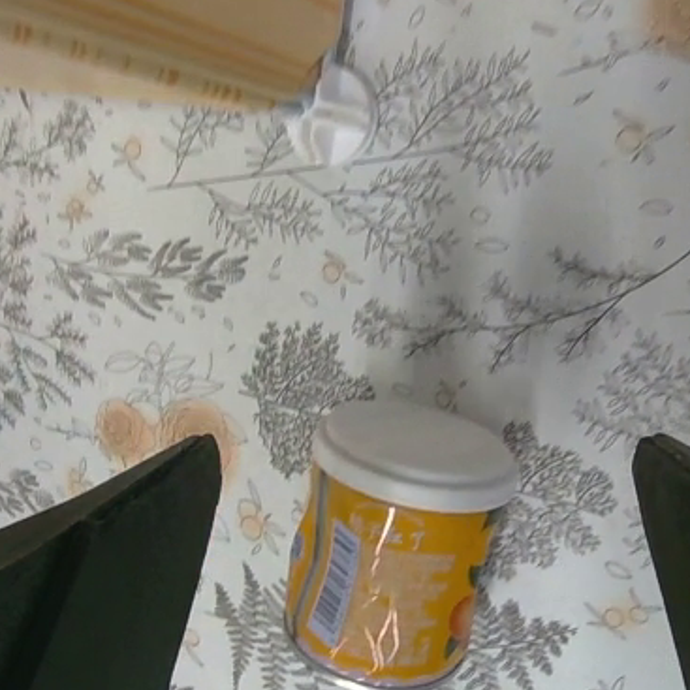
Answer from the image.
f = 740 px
I need the width of the yellow can.
2.3 inches
